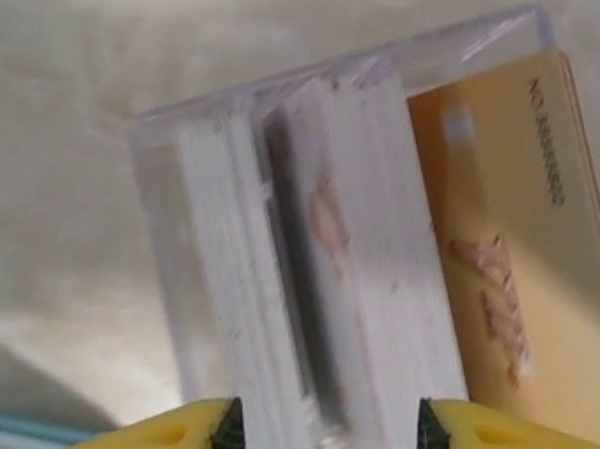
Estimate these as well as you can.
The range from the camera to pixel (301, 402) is 15.6 cm.
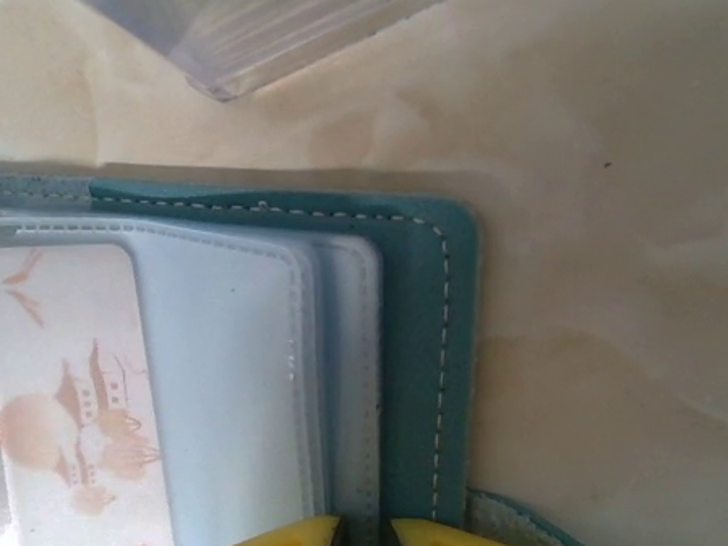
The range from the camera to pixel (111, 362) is 9.5 cm.
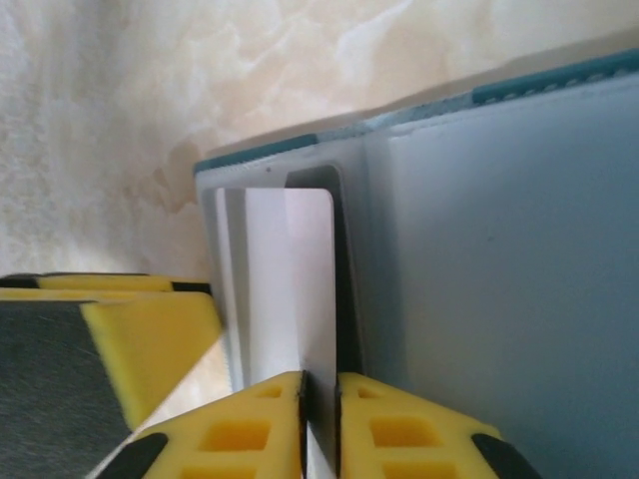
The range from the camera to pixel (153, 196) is 17.7 cm.
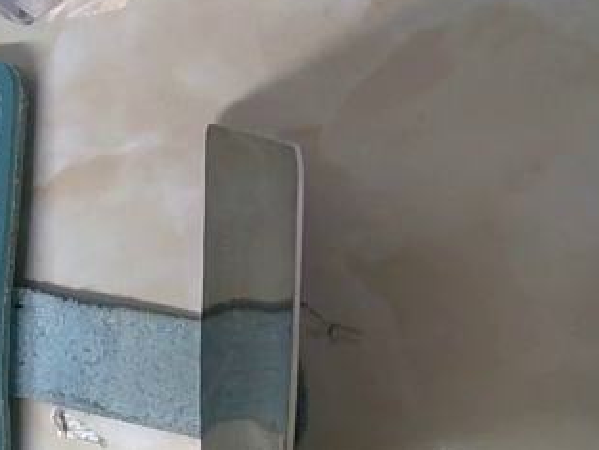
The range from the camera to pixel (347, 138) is 11.5 cm.
